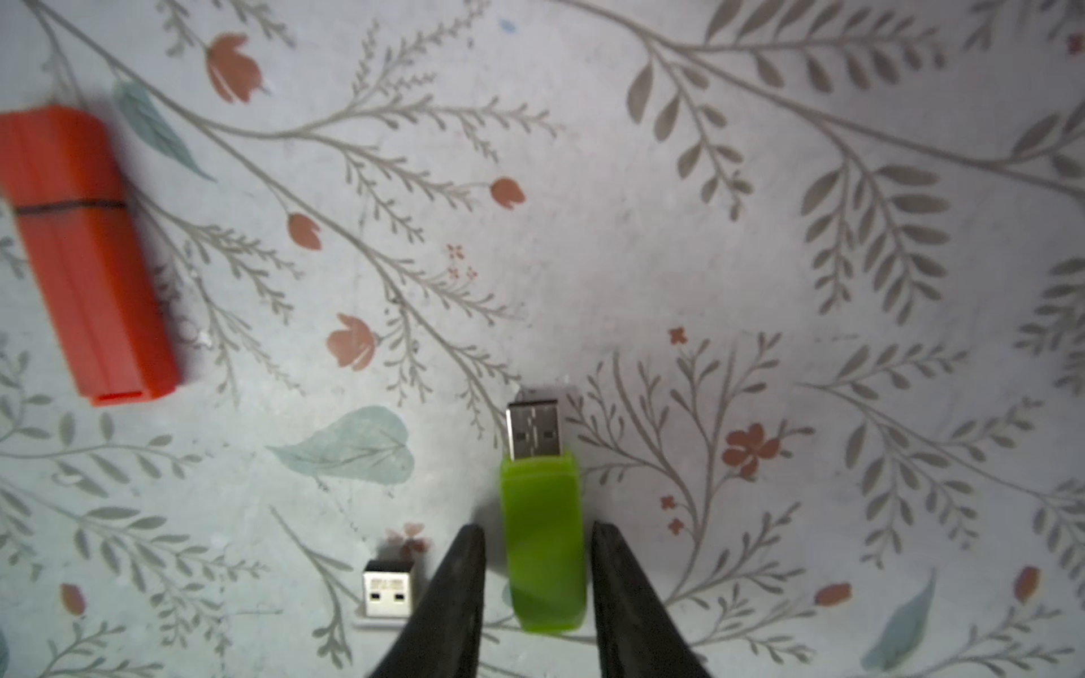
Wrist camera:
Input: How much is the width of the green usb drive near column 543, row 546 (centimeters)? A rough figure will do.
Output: 2 cm
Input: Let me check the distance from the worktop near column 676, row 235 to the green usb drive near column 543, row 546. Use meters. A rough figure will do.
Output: 0.07 m
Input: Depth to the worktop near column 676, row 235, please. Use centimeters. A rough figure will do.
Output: 8 cm
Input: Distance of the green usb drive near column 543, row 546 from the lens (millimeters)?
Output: 88 mm
